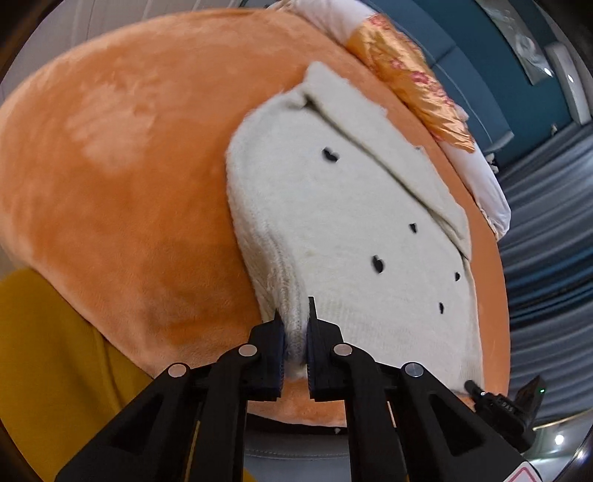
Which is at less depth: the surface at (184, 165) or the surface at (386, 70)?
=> surface at (184, 165)
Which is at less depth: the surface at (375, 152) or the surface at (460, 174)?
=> surface at (375, 152)
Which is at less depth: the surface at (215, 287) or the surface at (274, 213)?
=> surface at (215, 287)
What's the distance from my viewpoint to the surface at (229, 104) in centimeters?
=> 19.6
